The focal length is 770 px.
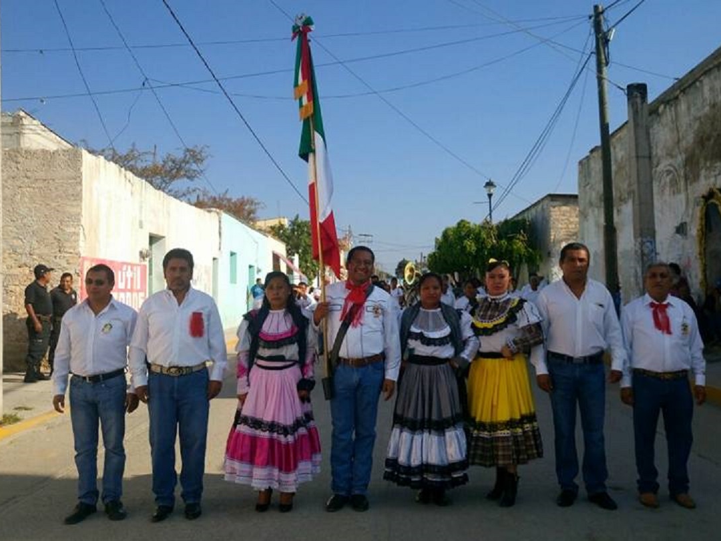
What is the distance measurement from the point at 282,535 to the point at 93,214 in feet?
35.6

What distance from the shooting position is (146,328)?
17.8 ft

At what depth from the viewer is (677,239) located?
16038mm

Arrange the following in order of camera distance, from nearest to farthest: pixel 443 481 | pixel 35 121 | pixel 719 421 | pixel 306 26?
1. pixel 443 481
2. pixel 306 26
3. pixel 719 421
4. pixel 35 121

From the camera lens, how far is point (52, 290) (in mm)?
12927

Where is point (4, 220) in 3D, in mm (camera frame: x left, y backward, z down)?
(6209, -13798, -869)

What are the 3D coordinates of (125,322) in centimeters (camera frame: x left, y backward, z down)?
(167, -557, 37)

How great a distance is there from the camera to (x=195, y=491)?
5.32 m

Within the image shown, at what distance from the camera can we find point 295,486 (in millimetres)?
5271

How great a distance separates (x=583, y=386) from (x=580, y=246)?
39.4 inches

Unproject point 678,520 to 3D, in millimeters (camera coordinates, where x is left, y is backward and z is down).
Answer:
(-2102, -4972, 1653)

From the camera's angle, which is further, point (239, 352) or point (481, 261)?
point (481, 261)

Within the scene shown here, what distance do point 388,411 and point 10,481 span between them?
4458 millimetres

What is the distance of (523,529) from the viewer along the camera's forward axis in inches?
191

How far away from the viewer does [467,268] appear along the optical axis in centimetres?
3509

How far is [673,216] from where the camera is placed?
16151 millimetres

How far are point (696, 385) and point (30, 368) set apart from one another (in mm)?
10142

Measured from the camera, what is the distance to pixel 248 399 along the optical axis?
5.37m

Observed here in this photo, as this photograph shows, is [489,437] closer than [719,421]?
Yes

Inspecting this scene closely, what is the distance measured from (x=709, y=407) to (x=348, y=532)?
679cm

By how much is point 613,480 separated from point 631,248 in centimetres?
1412

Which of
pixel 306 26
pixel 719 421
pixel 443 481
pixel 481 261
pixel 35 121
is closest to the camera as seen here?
pixel 443 481
